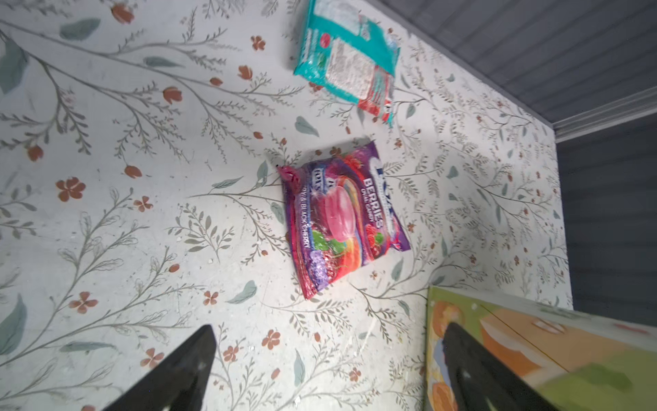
- What's the actual width across the packet at column 343, row 223?
- 12.0 cm
- Give me the range from the camera to the packet at column 343, row 223.
- 23.3 cm
